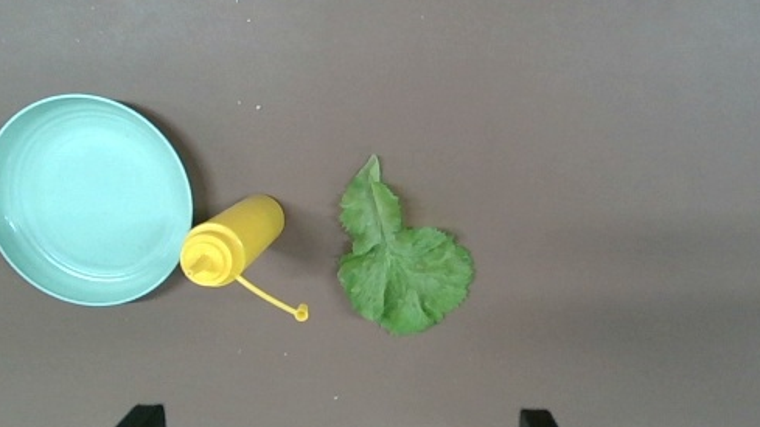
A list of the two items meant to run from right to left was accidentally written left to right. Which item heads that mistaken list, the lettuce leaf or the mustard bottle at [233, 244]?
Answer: The mustard bottle.
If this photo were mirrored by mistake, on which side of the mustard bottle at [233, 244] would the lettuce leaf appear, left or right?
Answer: Left.
